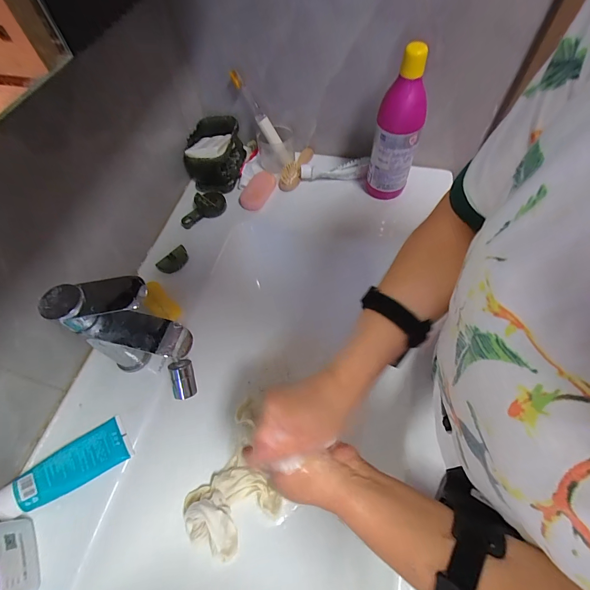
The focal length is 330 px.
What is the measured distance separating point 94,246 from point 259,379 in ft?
1.12

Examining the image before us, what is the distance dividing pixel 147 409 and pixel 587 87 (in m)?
0.58

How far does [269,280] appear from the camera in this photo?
601 mm

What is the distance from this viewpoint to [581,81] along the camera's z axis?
7.11 inches

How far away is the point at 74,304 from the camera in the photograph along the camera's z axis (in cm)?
34.0

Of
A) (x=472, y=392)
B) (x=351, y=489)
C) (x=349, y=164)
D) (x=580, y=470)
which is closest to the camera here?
(x=580, y=470)

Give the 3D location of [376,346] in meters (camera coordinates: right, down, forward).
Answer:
(0.083, 0.052, 0.328)

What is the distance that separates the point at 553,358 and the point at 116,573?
1.702 feet

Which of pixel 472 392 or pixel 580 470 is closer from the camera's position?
pixel 580 470

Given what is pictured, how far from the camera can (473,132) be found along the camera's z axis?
56.7cm

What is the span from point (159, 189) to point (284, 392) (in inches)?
19.51

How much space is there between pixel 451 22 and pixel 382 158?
0.20m

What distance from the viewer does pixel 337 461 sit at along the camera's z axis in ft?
1.03

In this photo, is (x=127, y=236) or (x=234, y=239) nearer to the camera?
(x=127, y=236)

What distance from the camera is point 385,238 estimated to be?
614 millimetres

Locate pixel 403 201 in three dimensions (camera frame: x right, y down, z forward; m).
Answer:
(0.206, -0.177, 0.619)

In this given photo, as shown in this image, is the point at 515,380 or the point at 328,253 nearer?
the point at 515,380

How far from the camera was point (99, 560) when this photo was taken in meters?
0.40

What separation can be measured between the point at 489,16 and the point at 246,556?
2.623 ft

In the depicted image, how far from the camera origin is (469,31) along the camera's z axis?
46.8cm

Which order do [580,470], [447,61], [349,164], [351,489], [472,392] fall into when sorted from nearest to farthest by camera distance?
[580,470] < [472,392] < [351,489] < [447,61] < [349,164]

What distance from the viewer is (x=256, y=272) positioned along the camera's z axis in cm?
59.8

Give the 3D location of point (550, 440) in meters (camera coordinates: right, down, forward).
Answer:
(0.112, 0.064, 0.142)
